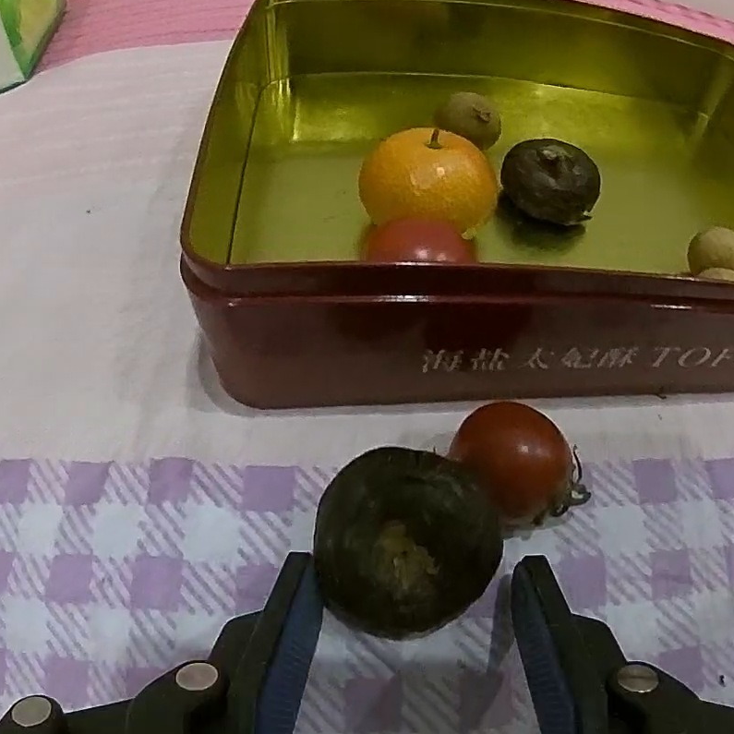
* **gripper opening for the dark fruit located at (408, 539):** 3.8 cm
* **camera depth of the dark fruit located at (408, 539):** 10.8 cm
